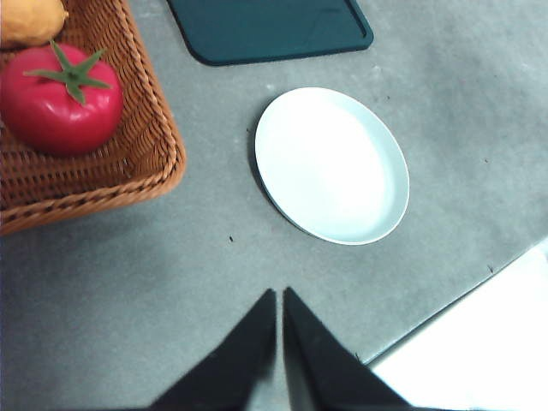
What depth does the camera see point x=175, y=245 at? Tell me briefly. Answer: Point x=175, y=245 sits 335 mm from the camera.
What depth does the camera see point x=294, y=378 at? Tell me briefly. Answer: Point x=294, y=378 sits 102 mm from the camera.
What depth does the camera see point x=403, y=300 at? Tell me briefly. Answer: Point x=403, y=300 sits 406 mm from the camera.
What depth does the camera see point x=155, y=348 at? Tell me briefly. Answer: Point x=155, y=348 sits 300 mm from the camera.
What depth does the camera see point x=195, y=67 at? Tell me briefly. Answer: Point x=195, y=67 sits 414 mm from the camera.
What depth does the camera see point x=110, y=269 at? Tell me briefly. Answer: Point x=110, y=269 sits 308 mm from the camera.
